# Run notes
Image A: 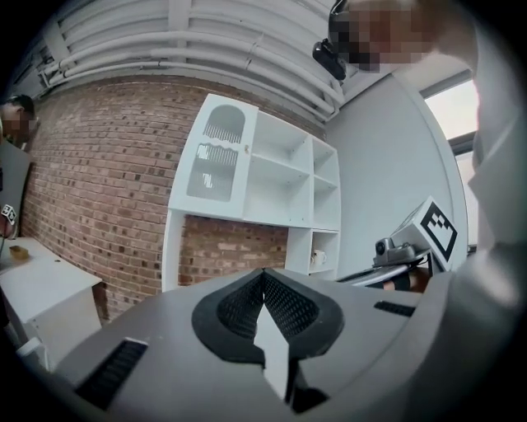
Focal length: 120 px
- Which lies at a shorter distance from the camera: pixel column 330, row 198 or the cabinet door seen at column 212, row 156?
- the cabinet door seen at column 212, row 156
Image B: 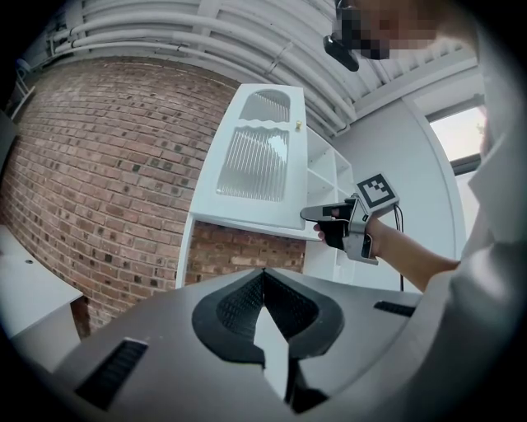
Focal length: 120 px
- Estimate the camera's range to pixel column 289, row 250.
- around 84.6 centimetres
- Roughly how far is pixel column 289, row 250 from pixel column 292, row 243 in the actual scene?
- around 5.1 centimetres
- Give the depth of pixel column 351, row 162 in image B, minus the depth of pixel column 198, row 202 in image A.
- 74.9 centimetres
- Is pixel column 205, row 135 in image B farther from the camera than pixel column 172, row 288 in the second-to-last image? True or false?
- true
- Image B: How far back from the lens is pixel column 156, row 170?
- around 50.7 centimetres
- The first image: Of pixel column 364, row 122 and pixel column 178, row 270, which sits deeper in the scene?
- pixel column 364, row 122
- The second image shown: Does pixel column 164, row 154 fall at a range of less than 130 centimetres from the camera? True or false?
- true
